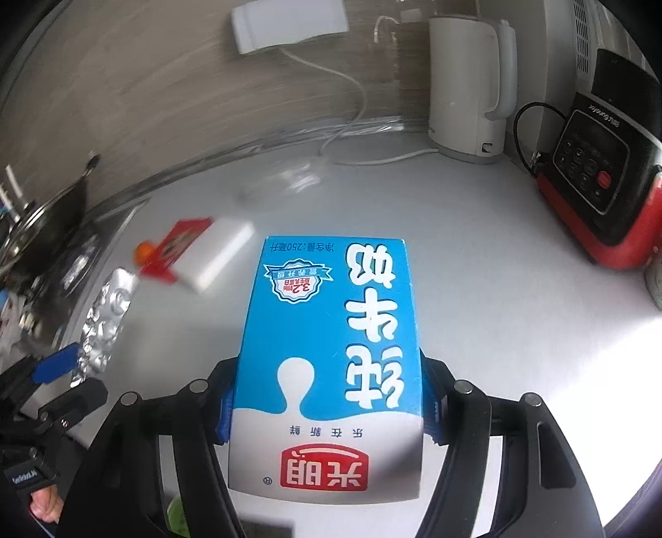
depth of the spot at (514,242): 23.0 centimetres
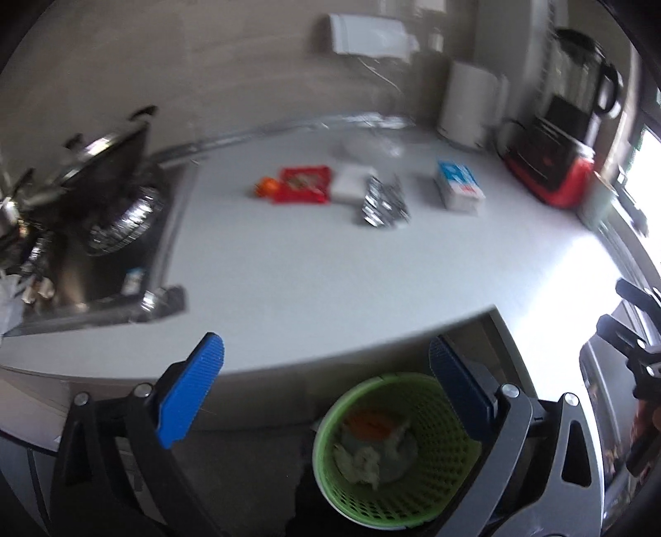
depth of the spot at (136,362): 22.4 centimetres
